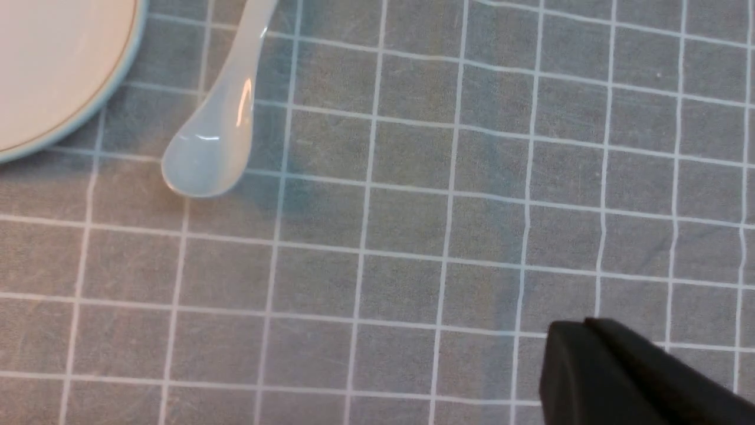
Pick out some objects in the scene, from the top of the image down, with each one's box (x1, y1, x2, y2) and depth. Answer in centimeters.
1. white plate: [0, 0, 148, 162], 27.7 cm
2. white spoon: [162, 0, 277, 198], 27.7 cm

